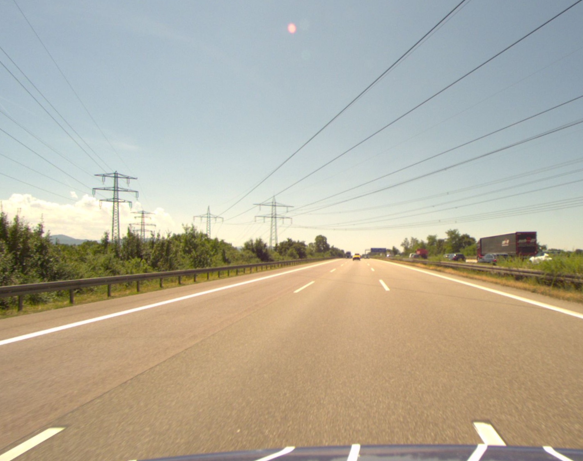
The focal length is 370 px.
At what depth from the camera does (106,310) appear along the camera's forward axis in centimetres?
1299

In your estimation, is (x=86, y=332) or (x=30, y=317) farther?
(x=30, y=317)

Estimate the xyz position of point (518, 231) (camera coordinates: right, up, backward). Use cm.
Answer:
(2775, -7, -4135)

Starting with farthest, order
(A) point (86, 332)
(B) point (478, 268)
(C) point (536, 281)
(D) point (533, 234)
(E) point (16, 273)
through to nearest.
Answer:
(D) point (533, 234) → (B) point (478, 268) → (E) point (16, 273) → (C) point (536, 281) → (A) point (86, 332)

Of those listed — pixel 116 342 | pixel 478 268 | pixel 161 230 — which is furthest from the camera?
pixel 161 230

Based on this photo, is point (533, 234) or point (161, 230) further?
point (533, 234)

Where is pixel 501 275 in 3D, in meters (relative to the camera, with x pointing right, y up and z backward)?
(11.41, -2.39, -18.33)

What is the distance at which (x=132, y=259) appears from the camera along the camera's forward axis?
26.0 meters

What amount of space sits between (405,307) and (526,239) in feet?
123

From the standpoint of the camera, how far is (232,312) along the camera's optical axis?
36.5 ft

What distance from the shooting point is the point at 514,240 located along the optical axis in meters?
42.3

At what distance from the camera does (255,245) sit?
186ft

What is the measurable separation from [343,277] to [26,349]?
62.7ft

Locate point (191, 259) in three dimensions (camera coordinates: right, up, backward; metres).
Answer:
(-7.81, -2.51, -32.86)

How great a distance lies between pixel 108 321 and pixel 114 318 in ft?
0.56

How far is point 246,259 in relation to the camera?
4468 centimetres

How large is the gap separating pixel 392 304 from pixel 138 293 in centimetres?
1249

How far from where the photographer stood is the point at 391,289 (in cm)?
1558

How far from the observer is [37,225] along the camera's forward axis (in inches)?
776

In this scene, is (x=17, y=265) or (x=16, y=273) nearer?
(x=16, y=273)

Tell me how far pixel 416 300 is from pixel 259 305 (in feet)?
16.9

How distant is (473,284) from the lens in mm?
16401

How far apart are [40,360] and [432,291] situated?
12.3 m
